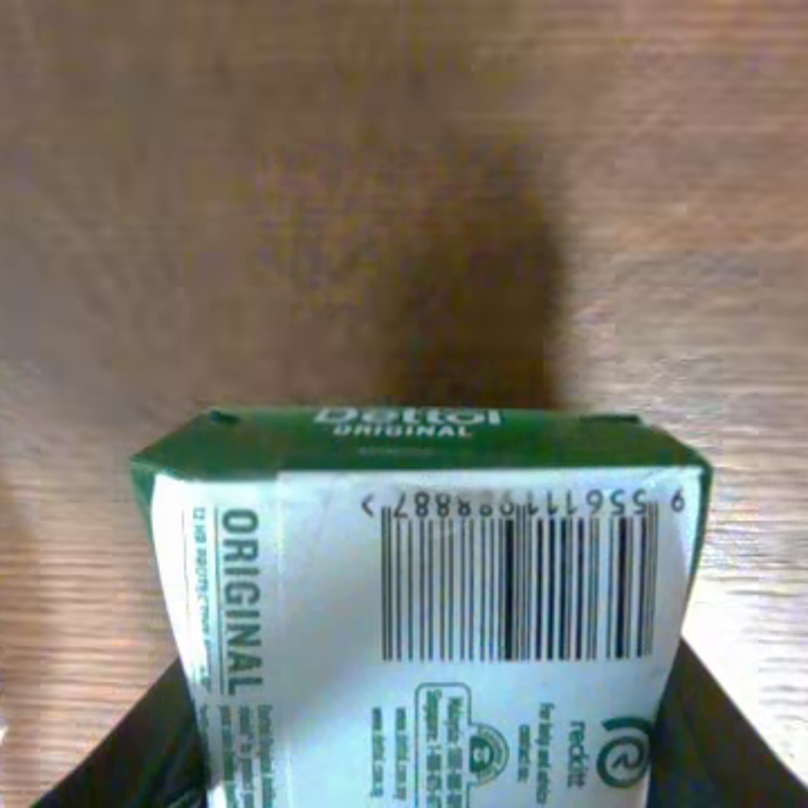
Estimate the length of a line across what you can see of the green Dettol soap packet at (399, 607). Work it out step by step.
Real span ≈ 4.7 cm
Edge pixels: (169, 607), (683, 607)
Span in pixels = 683 - 169 = 514 px
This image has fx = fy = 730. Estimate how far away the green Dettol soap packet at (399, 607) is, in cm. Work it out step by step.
Depth = focal length × real span / span in pixels = 730 × 4.7 / 514 = 6.7 cm
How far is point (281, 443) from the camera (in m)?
0.072
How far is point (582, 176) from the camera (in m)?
0.099
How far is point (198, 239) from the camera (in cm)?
10.4
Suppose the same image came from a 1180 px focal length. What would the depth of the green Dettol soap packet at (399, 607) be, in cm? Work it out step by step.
Depth = focal length × real span / span in pixels = 1180 × 4.7 / 514 = 10.8 cm
